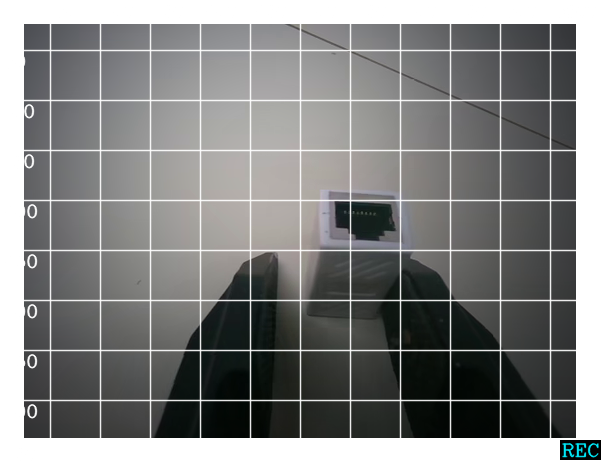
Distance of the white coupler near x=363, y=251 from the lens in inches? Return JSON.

{"result_in": 2.8}

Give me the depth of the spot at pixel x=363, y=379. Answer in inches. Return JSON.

{"result_in": 3.4}

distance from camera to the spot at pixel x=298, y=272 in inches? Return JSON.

{"result_in": 4.0}

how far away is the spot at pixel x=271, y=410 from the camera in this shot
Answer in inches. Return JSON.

{"result_in": 3.1}

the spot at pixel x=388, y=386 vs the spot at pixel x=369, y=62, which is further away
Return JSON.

{"result": "spot at pixel x=369, y=62"}

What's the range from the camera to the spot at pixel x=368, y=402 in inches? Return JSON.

{"result_in": 3.2}

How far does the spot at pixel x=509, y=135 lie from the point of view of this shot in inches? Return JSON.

{"result_in": 6.2}

